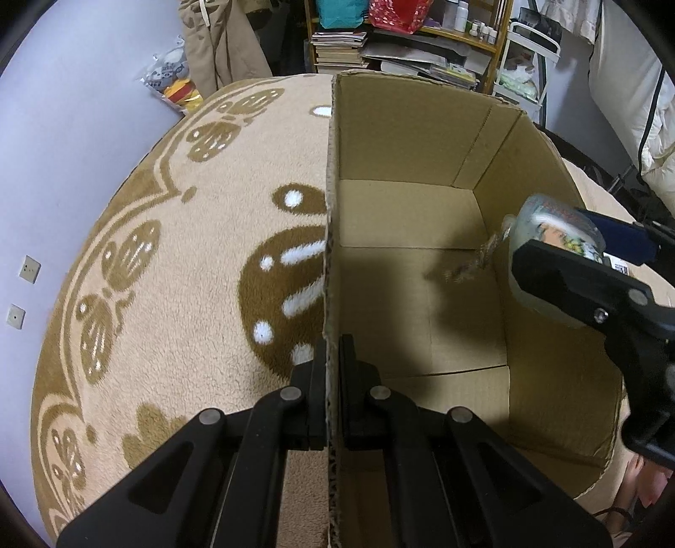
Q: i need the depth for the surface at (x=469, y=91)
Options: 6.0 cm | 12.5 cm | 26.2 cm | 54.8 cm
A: 12.5 cm
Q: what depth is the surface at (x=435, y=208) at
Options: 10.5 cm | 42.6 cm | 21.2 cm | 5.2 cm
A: 21.2 cm
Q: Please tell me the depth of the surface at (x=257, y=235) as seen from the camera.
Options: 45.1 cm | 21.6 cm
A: 21.6 cm
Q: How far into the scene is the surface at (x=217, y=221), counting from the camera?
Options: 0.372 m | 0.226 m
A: 0.226 m
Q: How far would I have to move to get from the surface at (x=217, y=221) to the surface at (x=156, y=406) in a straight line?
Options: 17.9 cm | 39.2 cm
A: 17.9 cm
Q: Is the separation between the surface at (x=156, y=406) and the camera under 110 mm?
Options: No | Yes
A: No
